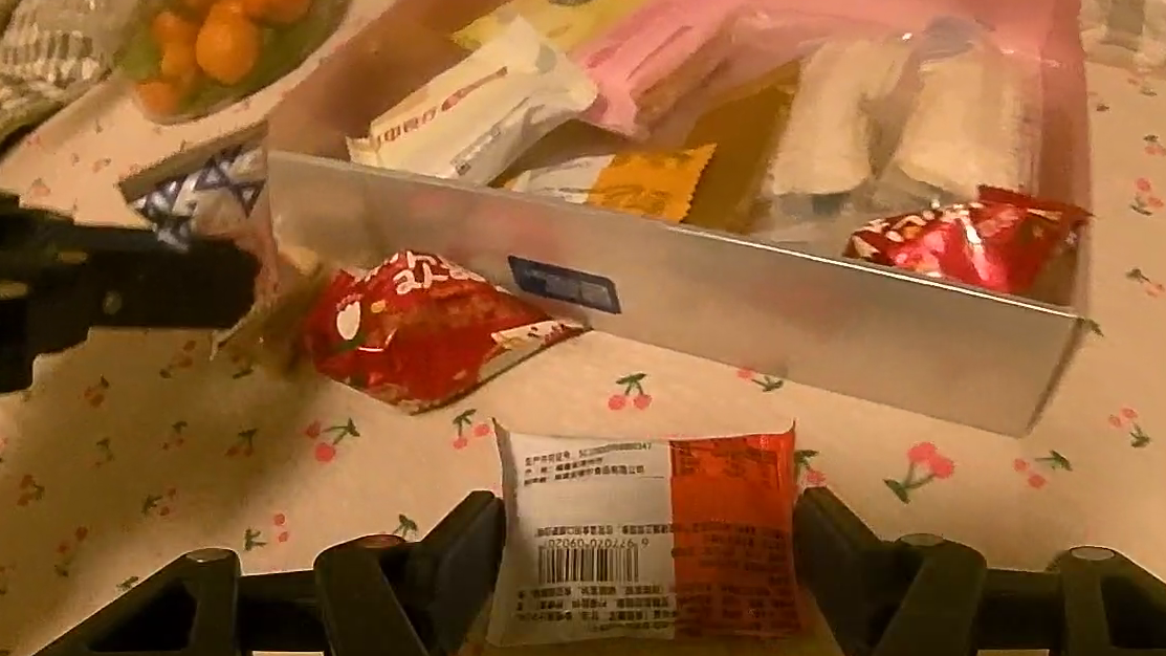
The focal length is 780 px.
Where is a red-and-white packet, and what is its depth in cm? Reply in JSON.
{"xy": [646, 544], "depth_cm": 13.7}
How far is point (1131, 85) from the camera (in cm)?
27.3
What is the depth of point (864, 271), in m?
0.16
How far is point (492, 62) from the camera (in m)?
0.28
